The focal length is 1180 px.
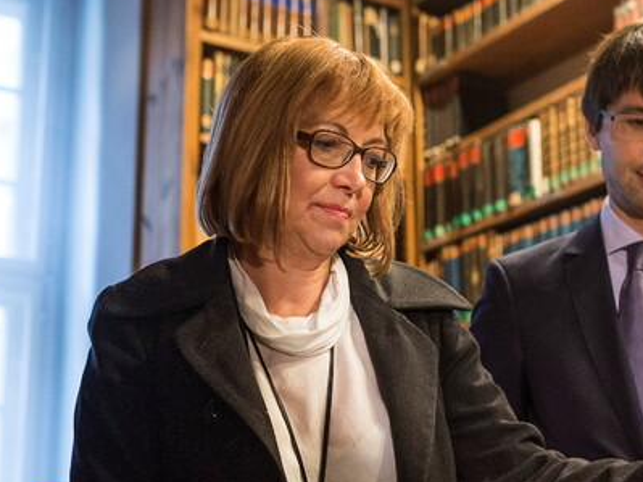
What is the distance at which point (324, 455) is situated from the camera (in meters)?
1.46

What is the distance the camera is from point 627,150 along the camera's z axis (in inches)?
84.4

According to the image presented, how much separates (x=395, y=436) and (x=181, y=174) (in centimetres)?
257

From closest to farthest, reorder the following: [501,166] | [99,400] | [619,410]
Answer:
[99,400]
[619,410]
[501,166]

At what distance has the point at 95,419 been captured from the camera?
4.61 ft

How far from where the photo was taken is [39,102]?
4748 millimetres

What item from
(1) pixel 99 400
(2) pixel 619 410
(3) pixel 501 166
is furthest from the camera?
(3) pixel 501 166

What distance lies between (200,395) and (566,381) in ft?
2.80

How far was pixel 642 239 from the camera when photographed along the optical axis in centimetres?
217

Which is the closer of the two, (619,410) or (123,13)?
(619,410)

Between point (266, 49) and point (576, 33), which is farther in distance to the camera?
point (576, 33)

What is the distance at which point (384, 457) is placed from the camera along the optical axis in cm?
147

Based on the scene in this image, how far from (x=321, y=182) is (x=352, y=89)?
138mm

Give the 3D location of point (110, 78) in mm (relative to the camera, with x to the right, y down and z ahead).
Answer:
(-801, -618, 4543)

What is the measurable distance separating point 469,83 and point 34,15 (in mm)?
1801

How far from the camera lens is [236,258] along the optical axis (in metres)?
1.61

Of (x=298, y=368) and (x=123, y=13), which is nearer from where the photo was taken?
(x=298, y=368)

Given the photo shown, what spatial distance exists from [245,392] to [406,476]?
0.73 ft

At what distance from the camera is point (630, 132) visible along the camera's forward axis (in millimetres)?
2156

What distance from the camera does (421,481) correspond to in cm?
143

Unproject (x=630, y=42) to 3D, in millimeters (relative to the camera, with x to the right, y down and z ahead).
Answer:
(573, -367, 2165)

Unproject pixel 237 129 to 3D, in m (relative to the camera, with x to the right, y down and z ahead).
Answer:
(-0.11, -0.15, 1.59)

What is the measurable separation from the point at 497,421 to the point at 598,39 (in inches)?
110
